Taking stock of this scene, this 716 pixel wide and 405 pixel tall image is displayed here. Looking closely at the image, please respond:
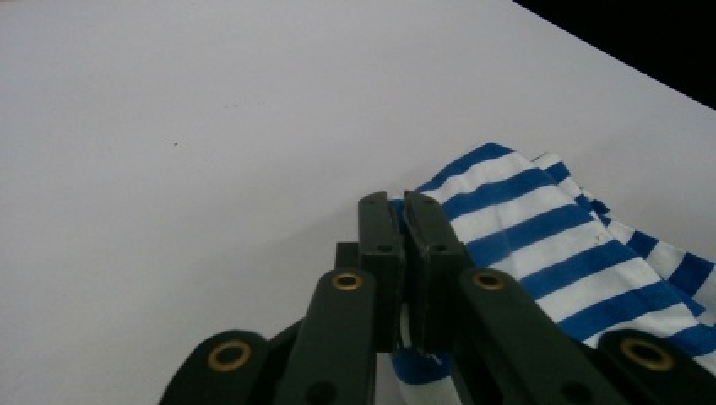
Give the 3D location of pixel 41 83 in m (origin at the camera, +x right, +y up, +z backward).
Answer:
(-0.189, 0.071, -0.217)

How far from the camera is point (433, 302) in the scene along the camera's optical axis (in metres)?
0.08

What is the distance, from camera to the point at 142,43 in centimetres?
26.4

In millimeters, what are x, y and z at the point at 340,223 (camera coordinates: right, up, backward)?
(-9, -11, -188)

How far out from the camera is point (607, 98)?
13.44 inches

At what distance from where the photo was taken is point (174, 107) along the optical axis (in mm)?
224

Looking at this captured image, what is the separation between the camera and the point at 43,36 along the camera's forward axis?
0.25 m

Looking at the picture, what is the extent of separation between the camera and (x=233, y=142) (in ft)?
0.70

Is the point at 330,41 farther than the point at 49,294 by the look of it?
Yes

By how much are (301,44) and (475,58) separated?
16.5 centimetres

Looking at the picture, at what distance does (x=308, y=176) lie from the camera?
0.21 m

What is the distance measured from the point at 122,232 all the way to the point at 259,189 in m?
0.07

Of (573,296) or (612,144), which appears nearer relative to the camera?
(573,296)

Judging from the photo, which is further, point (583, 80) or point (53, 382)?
point (583, 80)

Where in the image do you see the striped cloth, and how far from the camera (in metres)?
(558, 245), 0.126 metres

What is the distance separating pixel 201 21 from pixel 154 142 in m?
0.15

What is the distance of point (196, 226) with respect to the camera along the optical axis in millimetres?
172

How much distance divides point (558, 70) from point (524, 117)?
0.12 m
